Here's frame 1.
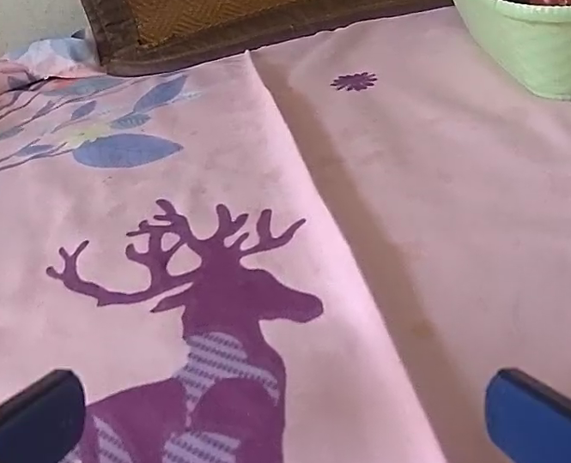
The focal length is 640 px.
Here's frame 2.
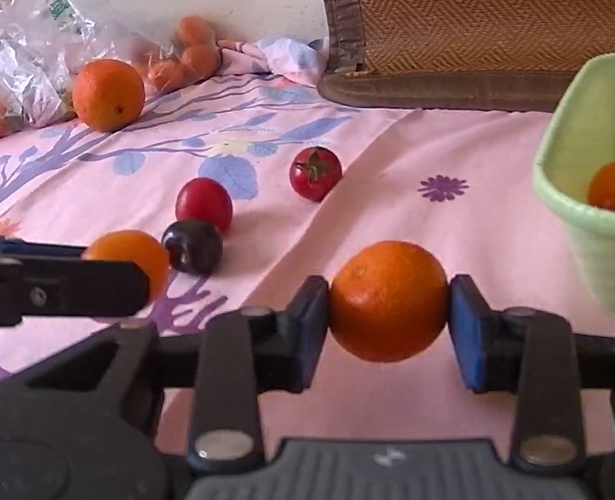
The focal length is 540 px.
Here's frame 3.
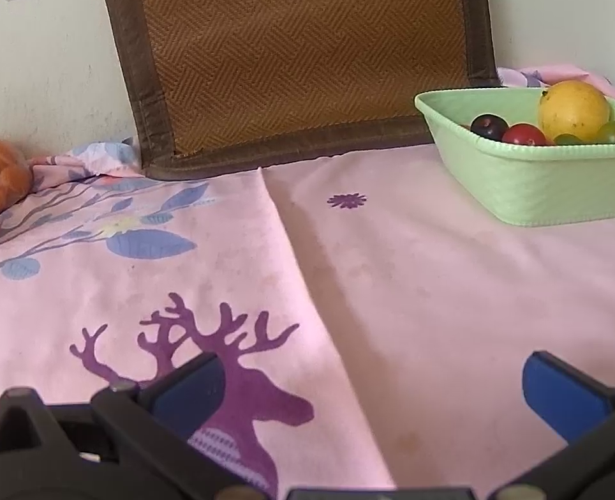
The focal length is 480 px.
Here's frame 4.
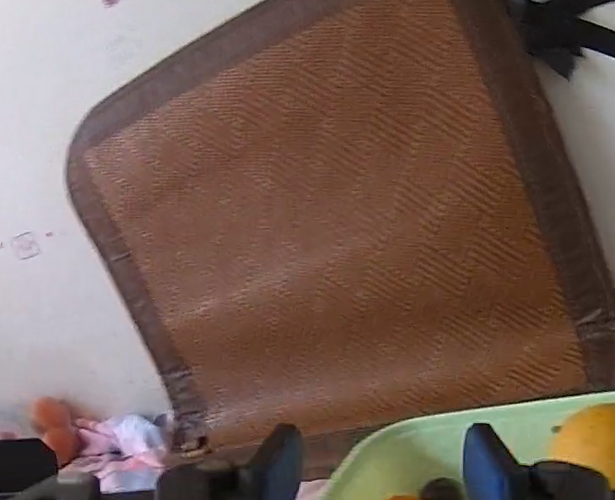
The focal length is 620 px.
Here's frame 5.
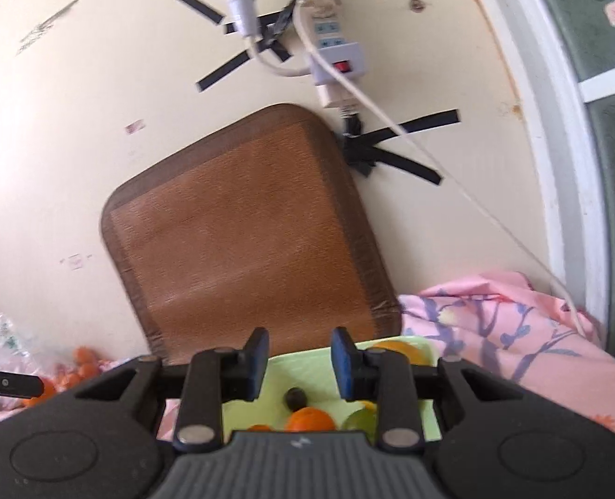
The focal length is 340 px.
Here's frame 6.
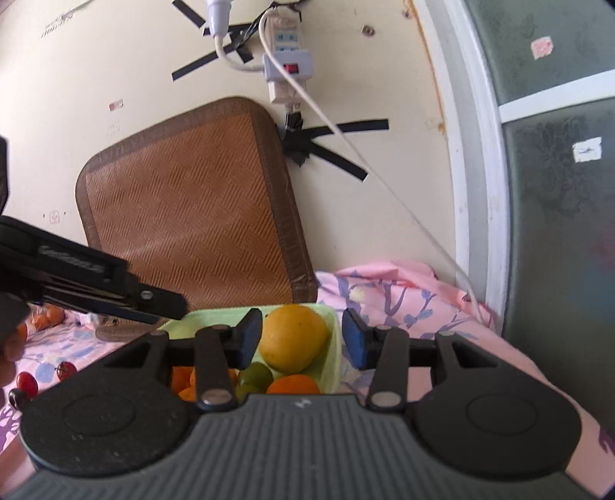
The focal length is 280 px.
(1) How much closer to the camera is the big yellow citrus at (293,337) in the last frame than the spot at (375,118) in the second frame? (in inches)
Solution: 5.9 inches
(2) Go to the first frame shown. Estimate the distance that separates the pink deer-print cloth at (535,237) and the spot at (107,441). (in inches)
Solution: 6.4 inches
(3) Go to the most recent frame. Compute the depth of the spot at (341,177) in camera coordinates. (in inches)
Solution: 16.7 inches
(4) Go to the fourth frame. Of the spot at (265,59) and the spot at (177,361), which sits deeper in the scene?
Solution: the spot at (177,361)
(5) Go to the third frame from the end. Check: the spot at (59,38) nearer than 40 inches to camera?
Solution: yes
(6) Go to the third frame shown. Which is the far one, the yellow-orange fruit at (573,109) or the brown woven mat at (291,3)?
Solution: the brown woven mat
